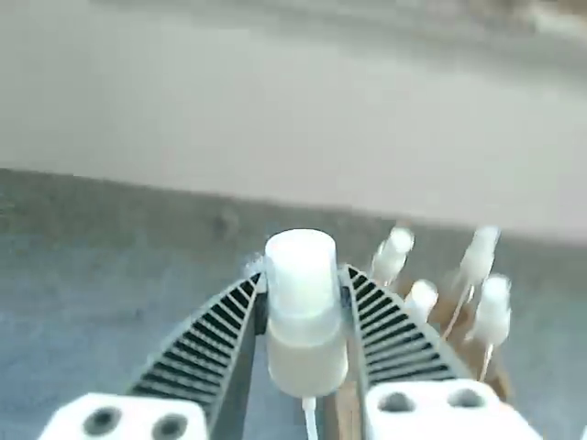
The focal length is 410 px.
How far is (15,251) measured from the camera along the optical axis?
46.6 centimetres

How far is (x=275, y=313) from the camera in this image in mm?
122

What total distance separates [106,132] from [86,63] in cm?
9.0

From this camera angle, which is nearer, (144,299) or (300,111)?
(144,299)

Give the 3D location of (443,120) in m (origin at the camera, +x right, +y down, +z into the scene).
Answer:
(0.199, -0.131, 0.550)

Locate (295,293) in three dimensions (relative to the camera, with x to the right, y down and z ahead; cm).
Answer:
(0.1, 2.1, 11.8)

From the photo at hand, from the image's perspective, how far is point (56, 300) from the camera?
1.399ft

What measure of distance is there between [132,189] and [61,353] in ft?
0.91

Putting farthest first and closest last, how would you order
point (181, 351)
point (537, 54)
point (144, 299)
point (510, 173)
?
point (510, 173)
point (537, 54)
point (144, 299)
point (181, 351)

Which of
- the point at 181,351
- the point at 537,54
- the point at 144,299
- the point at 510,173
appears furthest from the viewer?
the point at 510,173

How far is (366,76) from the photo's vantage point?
0.51m

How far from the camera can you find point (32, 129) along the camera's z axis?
540 millimetres

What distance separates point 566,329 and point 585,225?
22.8 centimetres

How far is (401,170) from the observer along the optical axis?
0.60 meters

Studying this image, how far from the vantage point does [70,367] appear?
0.37 meters

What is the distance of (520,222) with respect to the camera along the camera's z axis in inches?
26.19

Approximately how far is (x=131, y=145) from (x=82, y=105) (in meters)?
0.07

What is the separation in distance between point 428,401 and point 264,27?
470mm

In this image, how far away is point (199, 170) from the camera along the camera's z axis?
590 mm

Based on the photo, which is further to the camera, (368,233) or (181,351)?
(368,233)

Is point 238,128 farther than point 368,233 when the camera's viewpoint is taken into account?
No

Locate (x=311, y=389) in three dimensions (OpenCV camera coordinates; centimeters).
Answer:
(0.6, 5.3, 12.9)

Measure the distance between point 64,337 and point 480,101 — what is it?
545mm
